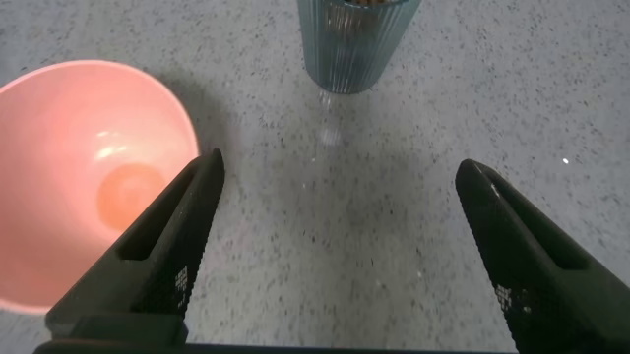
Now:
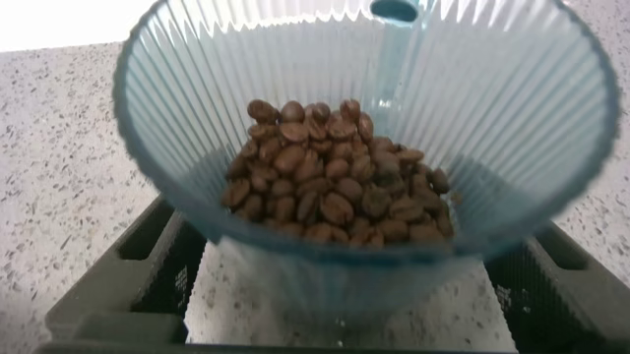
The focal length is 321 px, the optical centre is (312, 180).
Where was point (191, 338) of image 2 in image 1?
[274, 93]
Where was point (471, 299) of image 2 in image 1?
[408, 85]
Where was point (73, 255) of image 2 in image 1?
[206, 55]
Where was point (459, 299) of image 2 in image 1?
[403, 85]
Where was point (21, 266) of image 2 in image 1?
[180, 59]
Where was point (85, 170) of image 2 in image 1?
[198, 8]
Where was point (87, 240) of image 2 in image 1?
[211, 48]
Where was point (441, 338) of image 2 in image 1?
[391, 100]
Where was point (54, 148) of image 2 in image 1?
out of view
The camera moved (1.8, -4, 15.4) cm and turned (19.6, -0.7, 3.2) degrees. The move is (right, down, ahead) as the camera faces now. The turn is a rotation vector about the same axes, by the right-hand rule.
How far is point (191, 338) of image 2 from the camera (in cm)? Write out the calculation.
Match in image 1: (274, 93)
Lens distortion: small
Without the rotation = (274, 93) rotated by (-19.6, 0.7, -3.2) degrees = (278, 207)
Parallax in y = 207 - 338 = -131 px
Pixels from centre = 207 - 180 = 27 px
Depth = (focal length * move down - pixels from centre * move ahead) / parallax = (321 * (-4) - 27 * 15.4) / (-131) = (-1284 - 415.8) / (-131) = -1699.8 / (-131) = 13.0 cm
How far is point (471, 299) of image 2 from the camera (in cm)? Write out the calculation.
Match in image 1: (408, 85)
Lens distortion: small
Without the rotation = (408, 85) rotated by (-19.6, 0.7, -3.2) degrees = (406, 192)
Parallax in y = 192 - 299 = -107 px
Pixels from centre = 192 - 180 = 12 px
Depth = (focal length * move down - pixels from centre * move ahead) / parallax = (321 * (-4) - 12 * 15.4) / (-107) = (-1284 - 184.8) / (-107) = -1468.8 / (-107) = 13.7 cm
